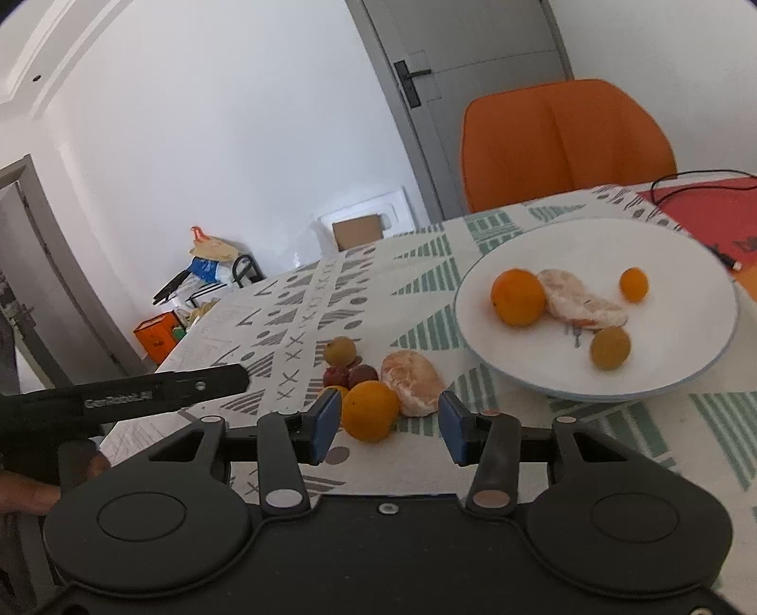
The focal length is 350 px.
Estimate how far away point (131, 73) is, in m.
1.289
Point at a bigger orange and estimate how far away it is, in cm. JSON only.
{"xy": [519, 300], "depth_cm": 23.1}
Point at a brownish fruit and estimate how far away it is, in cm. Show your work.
Position in the image: (340, 351)
Edges: (323, 351), (356, 351)
Span in the image = 356 − 323 = 33 px
Physical span ≈ 2.7 cm
Distance = focal length × physical span ÷ span in the image = 350 × 2.7 ÷ 33 = 28.6 cm
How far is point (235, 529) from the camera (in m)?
0.045
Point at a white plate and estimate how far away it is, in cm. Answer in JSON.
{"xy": [682, 327], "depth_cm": 17.2}
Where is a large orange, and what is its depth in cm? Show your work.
Position in the image: (372, 404)
Edges: (355, 438), (383, 383)
Span in the image = √((383 − 355)² + (438 − 383)²) = 62 px
Physical span ≈ 3.9 cm
Distance = focal length × physical span ÷ span in the image = 350 × 3.9 ÷ 62 = 22.0 cm
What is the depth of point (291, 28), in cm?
121.2
